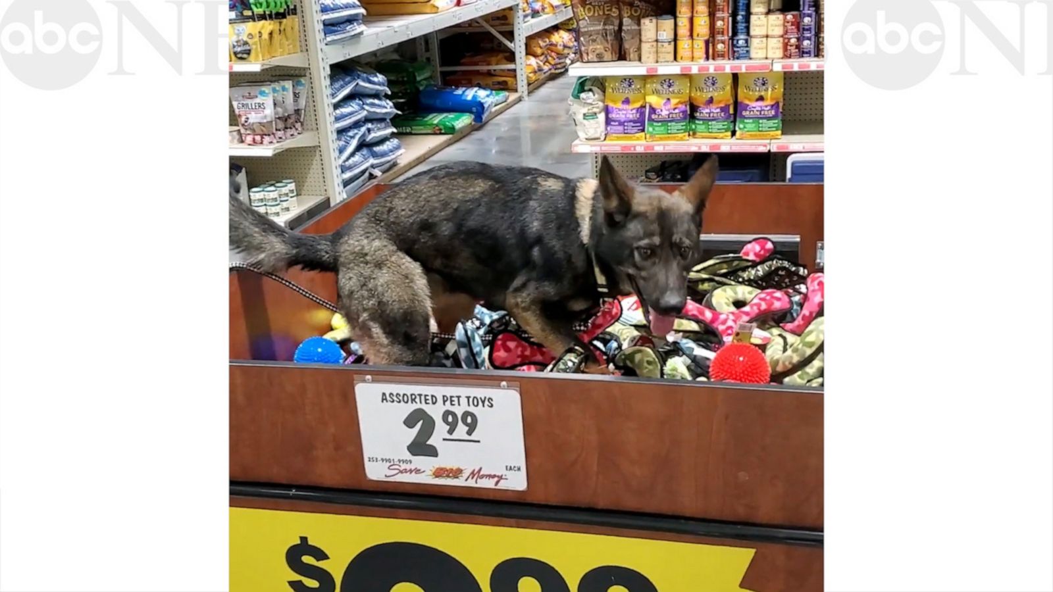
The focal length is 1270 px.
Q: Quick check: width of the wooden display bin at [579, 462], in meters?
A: 1.178 meters
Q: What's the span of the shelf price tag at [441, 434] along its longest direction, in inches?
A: 13.0 inches
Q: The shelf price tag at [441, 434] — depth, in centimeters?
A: 254.2 centimeters
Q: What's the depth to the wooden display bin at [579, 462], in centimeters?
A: 249.7 centimeters
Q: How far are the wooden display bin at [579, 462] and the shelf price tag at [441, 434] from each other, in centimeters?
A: 28.2 centimeters
